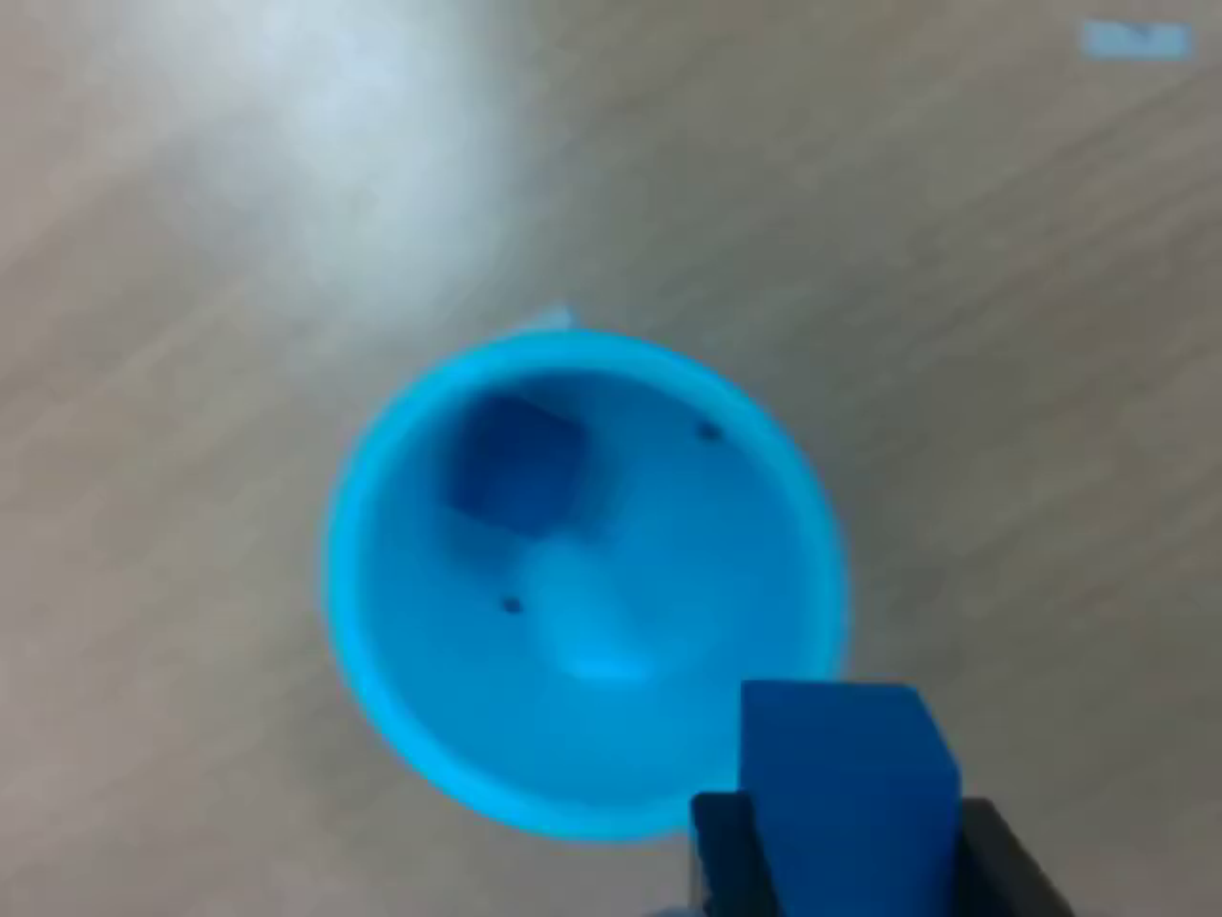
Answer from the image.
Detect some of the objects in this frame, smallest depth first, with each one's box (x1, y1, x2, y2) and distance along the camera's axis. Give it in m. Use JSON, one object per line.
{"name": "blue tape piece", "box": [1081, 19, 1193, 61], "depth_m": 0.268}
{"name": "blue bowl", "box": [325, 331, 848, 841], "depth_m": 0.293}

